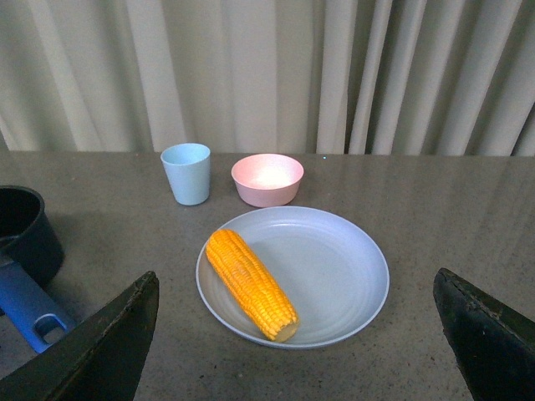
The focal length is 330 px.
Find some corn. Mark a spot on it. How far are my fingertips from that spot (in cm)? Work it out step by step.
Where the fingertips would meet: at (293, 279), depth ≈ 10.0 cm
Corn: at (252, 284), depth ≈ 34.2 cm
Forward = object depth - fingertip depth = 34.2 - 10.0 = 24.2 cm
Right of the fingertips ≈ -2.4 cm
Down from the fingertips ≈ 6.0 cm
Total distance = √(forward² + right² + down²) = √(24.2² + (-2.4)² + 6.0²) = 25.0 cm
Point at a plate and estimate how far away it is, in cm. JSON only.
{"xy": [328, 265], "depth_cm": 42.7}
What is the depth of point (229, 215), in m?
0.527
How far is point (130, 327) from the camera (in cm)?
8.1
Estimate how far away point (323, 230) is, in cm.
47.1
